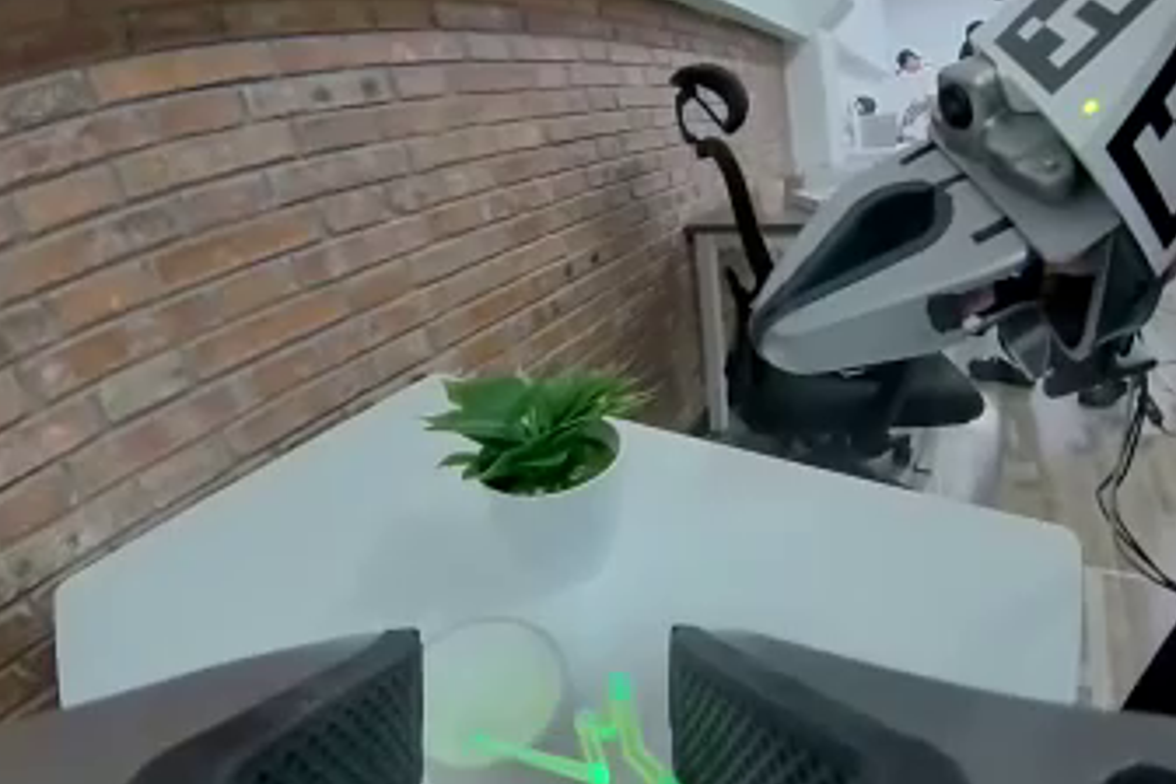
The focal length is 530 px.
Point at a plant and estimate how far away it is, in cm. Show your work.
Location: (537, 428)
Opposite edges: (536, 380), (539, 492)
Size in the image = sqrt((539 - 536)**2 + (492 - 380)**2) = 112 px
Actual size ~ 8.2 cm
Distance = focal length * actual size / size in the image = 530 * 8.2 / 112 = 38.8 cm
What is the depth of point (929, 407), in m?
1.010
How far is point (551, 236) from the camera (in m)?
1.080
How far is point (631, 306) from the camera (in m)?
1.347
